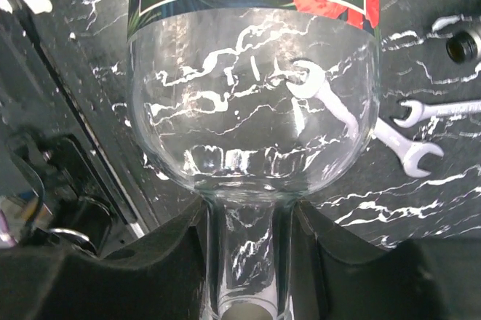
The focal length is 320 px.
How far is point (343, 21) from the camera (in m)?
0.085
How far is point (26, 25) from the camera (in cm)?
27.8
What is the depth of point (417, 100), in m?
0.343
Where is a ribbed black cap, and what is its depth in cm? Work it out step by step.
Location: (460, 44)
Edges: (454, 34), (468, 61)
Apparent span = √((468 - 454)² + (61 - 34)²) = 30 px
Actual span ≈ 2.7 cm
Depth = focal length × actual span / apparent span = 320 × 2.7 / 30 = 28.8 cm
